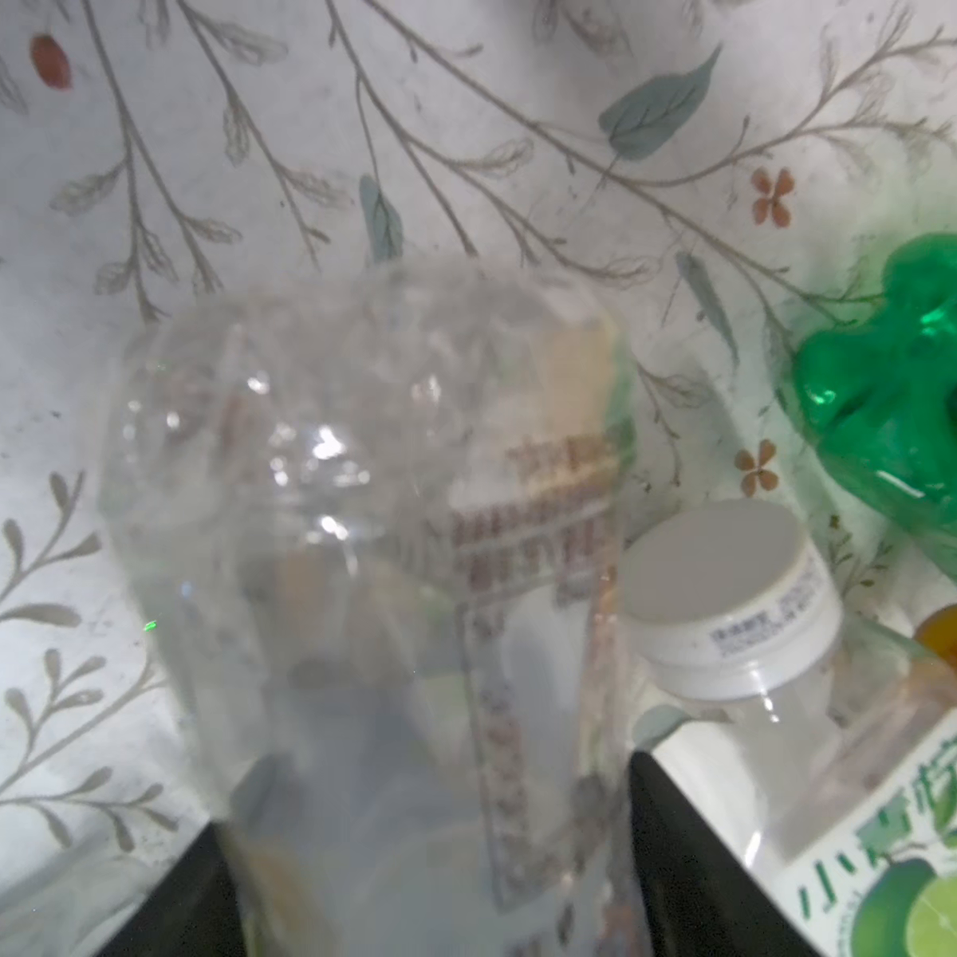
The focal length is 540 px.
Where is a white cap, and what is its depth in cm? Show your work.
Position in the image: (731, 600)
Endpoints: (633, 647), (818, 555)
Size in pixels = sqrt((818 - 633)^2 + (647 - 555)^2) = 207 px
True size: about 3.7 cm
Depth = focal length * true size / size in pixels = 540 * 3.7 / 207 = 9.7 cm
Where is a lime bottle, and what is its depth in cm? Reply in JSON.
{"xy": [869, 835], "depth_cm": 10.6}
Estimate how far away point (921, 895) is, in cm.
11.6
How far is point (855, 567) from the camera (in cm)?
15.3
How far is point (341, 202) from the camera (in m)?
0.108
